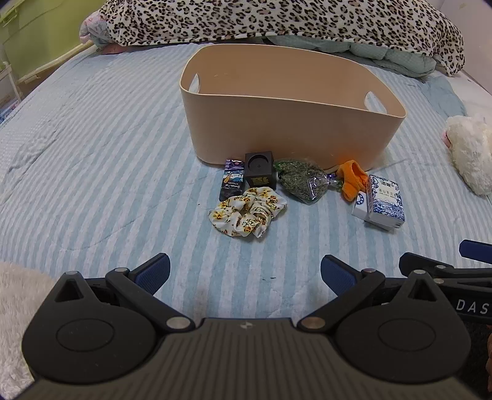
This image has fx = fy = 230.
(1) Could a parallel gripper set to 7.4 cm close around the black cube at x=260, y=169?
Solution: yes
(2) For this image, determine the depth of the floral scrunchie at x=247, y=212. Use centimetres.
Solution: 25.0
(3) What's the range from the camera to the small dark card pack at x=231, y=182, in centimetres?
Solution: 26.2
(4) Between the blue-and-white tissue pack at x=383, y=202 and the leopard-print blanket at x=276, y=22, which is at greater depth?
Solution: leopard-print blanket
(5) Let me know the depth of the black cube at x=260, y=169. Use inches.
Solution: 10.4
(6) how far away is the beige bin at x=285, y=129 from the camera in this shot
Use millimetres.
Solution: 244
